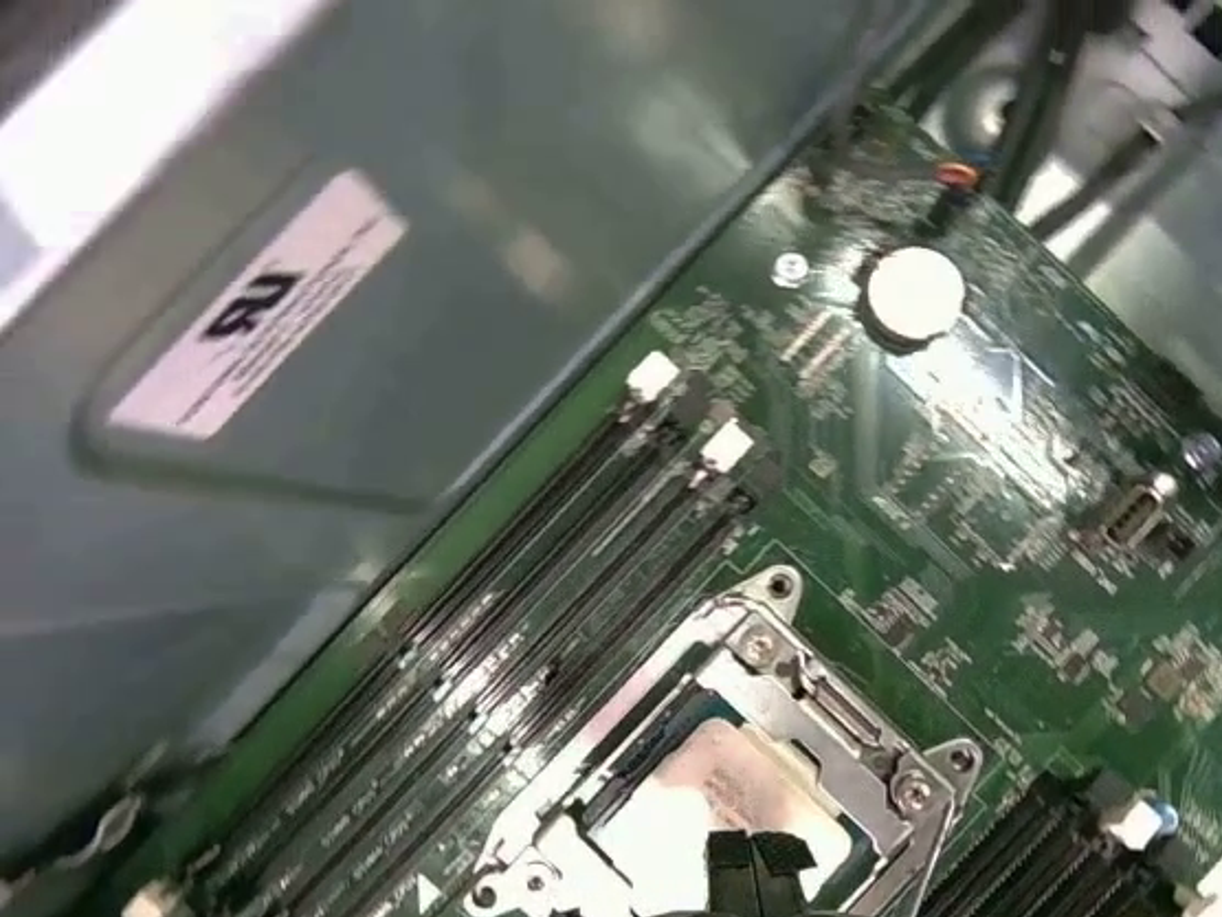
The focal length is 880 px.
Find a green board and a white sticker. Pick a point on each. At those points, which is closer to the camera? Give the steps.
Green board: at (954, 471), depth ≈ 19.4 cm
White sticker: at (267, 313), depth ≈ 8.0 cm
Compare the depths: 8.0 < 19.4
Answer: white sticker
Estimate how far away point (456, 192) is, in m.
0.092
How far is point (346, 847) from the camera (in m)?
0.189
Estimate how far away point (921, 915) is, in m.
0.189
